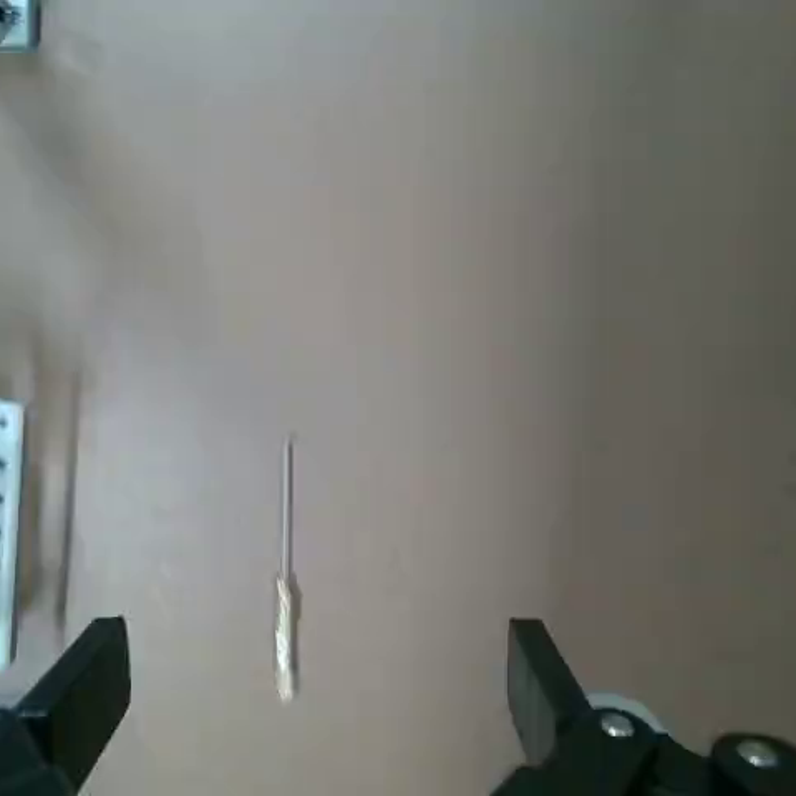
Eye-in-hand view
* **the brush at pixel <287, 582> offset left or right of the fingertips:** 1.8 inches left
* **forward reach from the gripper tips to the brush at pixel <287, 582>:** 11.9 inches
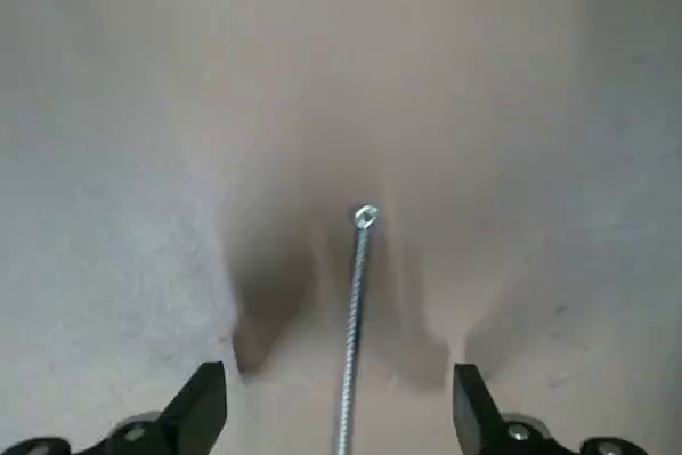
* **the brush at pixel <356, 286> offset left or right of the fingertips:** 0.2 inches right
